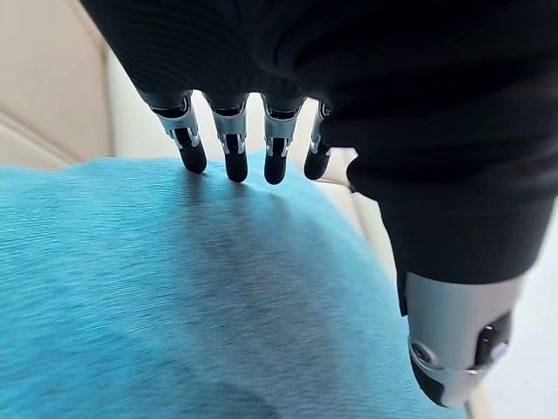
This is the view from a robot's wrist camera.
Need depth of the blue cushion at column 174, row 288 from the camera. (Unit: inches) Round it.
Roughly 5 in.

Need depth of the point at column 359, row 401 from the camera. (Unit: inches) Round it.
Roughly 5 in.

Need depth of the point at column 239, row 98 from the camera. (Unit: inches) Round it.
Roughly 4 in.

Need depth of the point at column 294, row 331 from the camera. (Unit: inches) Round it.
Roughly 5 in.

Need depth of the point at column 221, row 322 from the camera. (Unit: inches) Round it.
Roughly 5 in.

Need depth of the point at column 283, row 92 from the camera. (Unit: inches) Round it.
Roughly 3 in.

